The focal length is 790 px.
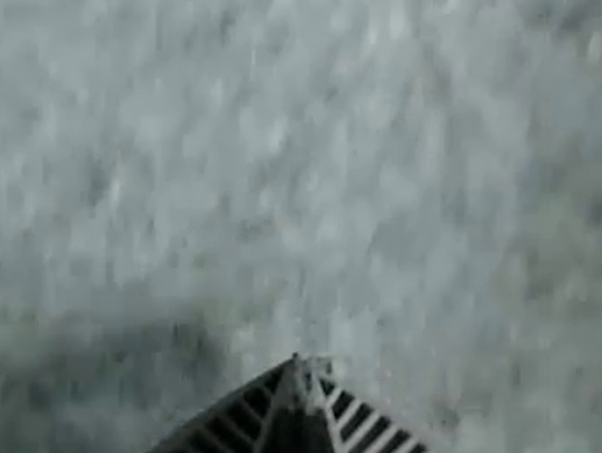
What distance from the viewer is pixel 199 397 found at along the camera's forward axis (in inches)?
5.94

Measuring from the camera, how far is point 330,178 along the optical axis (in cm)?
16.4

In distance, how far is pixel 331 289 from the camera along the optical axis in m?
0.16

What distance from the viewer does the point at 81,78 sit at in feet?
0.56

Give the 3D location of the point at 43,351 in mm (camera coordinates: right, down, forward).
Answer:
(-49, 24, 153)

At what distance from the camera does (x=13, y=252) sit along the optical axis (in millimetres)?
159

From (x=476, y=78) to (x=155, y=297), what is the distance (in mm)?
82

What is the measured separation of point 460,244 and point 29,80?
95mm

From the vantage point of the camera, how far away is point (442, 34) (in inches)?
6.89

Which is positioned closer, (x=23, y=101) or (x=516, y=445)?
(x=516, y=445)

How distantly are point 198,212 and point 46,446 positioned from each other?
2.07 inches

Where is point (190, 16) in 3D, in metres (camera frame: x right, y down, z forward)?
(-0.024, -0.045, 0.176)

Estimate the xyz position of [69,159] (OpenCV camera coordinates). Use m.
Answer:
(-0.047, -0.013, 0.165)

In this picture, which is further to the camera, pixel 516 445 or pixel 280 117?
pixel 280 117

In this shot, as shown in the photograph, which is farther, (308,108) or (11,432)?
(308,108)

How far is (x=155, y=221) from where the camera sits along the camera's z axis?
161 mm

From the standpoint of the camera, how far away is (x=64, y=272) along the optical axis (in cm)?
15.8

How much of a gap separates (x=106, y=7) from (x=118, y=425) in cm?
8.8

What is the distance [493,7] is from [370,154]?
1.78 inches

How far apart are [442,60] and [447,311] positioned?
0.182ft

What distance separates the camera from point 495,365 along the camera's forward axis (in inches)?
6.02
